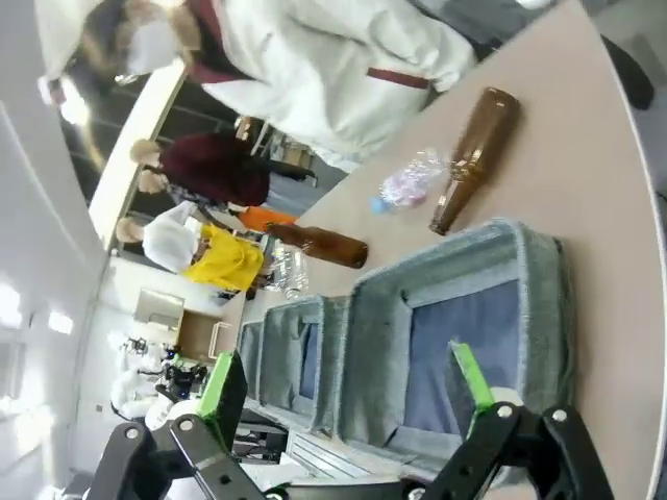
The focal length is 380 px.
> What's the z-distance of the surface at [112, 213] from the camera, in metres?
5.16m.
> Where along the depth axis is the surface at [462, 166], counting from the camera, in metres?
0.43m.
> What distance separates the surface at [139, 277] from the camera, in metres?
5.70m.
